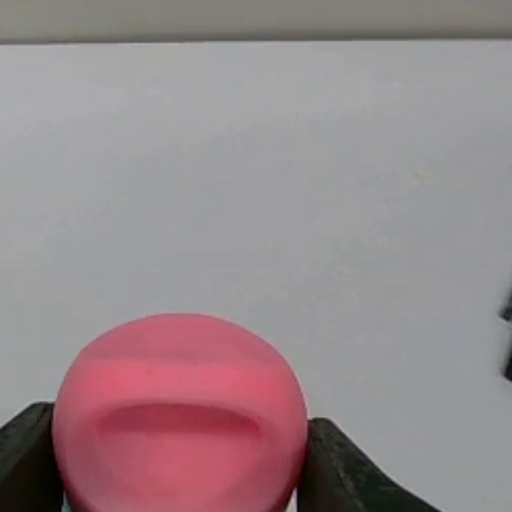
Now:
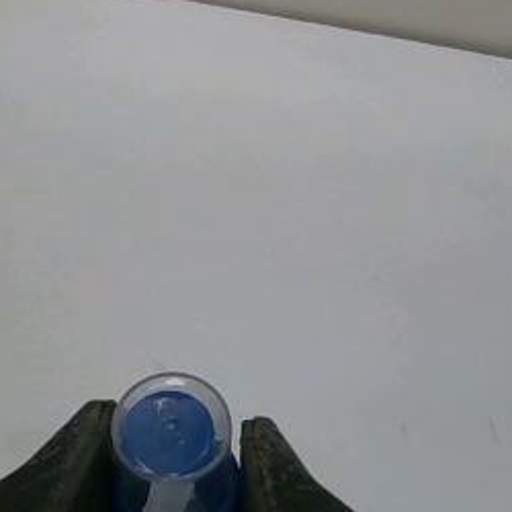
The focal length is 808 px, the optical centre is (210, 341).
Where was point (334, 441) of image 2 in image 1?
hidden
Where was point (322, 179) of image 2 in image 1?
[134, 185]
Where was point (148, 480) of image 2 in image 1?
moved
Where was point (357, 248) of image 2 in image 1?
[167, 245]
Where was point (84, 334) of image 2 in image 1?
out of view
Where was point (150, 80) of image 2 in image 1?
out of view
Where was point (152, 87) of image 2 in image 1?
out of view
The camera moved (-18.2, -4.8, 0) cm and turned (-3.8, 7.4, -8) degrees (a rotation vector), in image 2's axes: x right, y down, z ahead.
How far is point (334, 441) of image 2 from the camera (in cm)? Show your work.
Same point in image 1: hidden, so can't triangulate
Estimated depth ~ 46.7 cm
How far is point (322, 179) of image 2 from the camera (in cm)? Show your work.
Same point in image 1: (134, 185)
Lens distortion: small
With the camera's turn undone = (134, 185) rotated by (3.8, -7.4, 8) degrees = (52, 108)
Shift in x = 52 - 322 = -270 px
Pixels from centre = 52 - 210 = -158 px
Depth = (focal length * move right - pixels from centre * move ahead) / shift = (808 * (-18.2) - (-158) * 0) / (-270) = (-14705.6 - 0) / (-270) = -14705.6 / (-270) = 54.5 cm
